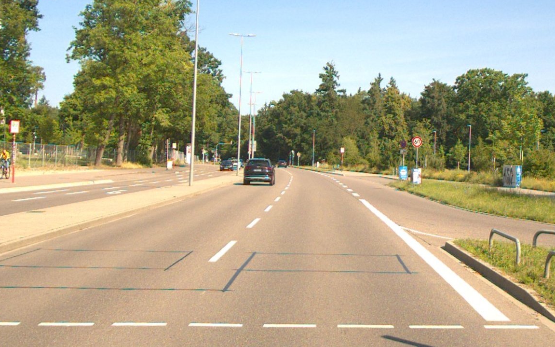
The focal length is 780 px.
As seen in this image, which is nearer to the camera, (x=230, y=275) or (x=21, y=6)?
(x=230, y=275)

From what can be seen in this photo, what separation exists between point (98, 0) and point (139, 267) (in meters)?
73.3

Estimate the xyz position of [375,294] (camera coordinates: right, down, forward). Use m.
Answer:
(1.16, 1.36, 9.20)

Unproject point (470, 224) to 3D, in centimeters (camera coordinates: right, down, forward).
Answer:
(511, 128, 2029)

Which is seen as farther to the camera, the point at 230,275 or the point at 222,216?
the point at 222,216

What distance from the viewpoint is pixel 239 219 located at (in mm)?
20260

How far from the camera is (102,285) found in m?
9.73

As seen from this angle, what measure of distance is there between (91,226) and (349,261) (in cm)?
777

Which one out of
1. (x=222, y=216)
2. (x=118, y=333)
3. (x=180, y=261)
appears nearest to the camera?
(x=118, y=333)

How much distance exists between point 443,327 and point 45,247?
8439 mm

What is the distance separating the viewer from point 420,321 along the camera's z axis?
764 cm

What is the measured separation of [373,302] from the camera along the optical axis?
8626 millimetres

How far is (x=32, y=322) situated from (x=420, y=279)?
5.09 metres

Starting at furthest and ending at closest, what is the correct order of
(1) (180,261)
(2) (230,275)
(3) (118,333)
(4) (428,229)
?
1. (4) (428,229)
2. (1) (180,261)
3. (2) (230,275)
4. (3) (118,333)

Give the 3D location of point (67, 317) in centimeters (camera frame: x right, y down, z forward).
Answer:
(-205, 134, 784)

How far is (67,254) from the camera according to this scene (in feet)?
41.9

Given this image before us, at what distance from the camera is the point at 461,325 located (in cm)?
742

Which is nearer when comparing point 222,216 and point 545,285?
point 545,285

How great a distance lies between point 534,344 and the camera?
660cm

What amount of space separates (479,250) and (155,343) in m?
7.27

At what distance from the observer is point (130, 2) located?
7603cm

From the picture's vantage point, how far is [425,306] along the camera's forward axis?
8.41m

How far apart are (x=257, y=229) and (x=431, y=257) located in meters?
5.64
